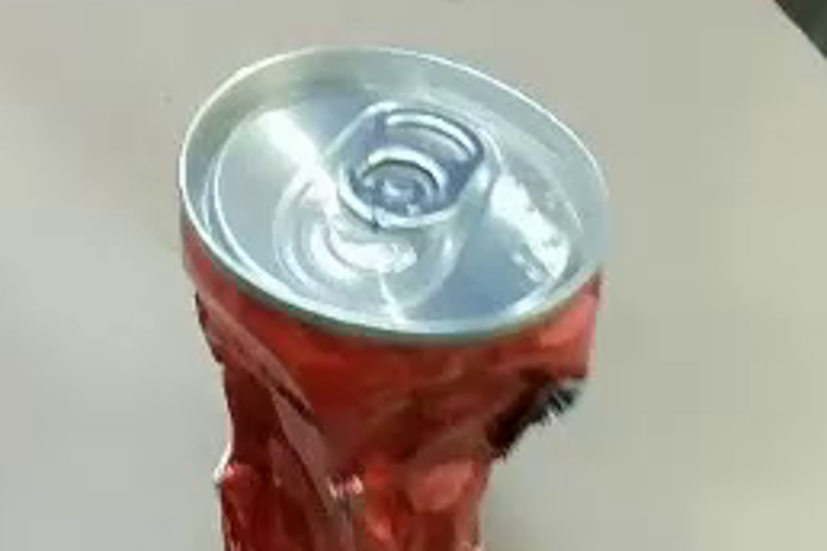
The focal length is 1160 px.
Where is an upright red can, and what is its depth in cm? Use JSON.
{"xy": [386, 395], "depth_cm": 12.4}
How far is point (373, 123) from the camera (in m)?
0.136
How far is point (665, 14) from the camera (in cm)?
30.4
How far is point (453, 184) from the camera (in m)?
0.134
